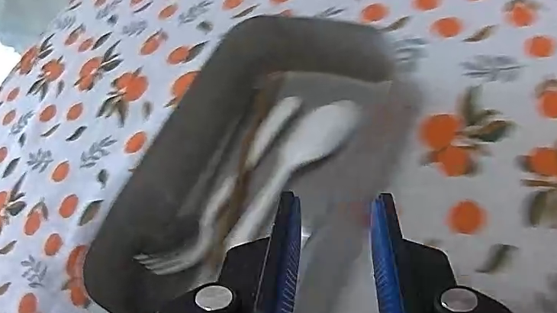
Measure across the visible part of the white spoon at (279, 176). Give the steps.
Actual size ≈ 11.1 cm
Opposite edges: (231, 230), (349, 101)
Size in pixels = √((349 − 231)² + (230 − 101)²) = 175 px
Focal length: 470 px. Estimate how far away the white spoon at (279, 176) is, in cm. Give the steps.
Distance from the camera = focal length × actual size / size in pixels = 470 × 11.1 / 175 = 29.8 cm
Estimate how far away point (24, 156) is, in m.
0.373
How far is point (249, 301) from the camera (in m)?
0.081
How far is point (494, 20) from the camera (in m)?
0.334
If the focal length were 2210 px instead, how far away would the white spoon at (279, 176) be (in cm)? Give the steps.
Distance from the camera = focal length × actual size / size in pixels = 2210 × 11.1 / 175 = 140.2 cm
